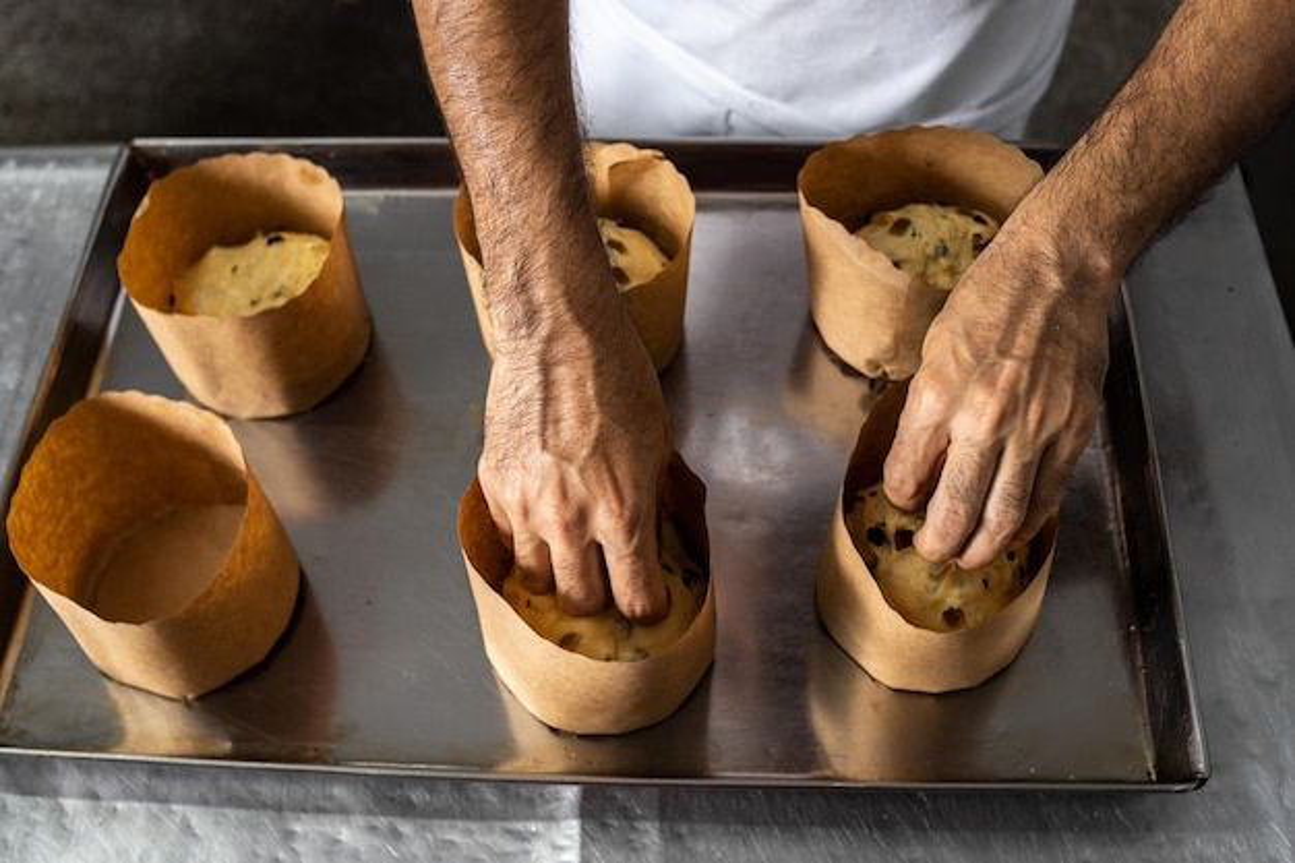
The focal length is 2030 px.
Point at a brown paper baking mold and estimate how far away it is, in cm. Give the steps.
Position in the image: (884, 623)
Endpoints: (847, 470), (971, 686)
Apparent size = sqrt((971 - 847)**2 + (686 - 470)**2) = 249 px
True size ~ 12.0 cm
Distance from the camera = focal length * true size / apparent size = 2030 * 12.0 / 249 = 97.8 cm
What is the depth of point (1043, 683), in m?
1.01
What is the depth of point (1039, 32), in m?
1.14
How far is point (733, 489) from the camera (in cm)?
107.7
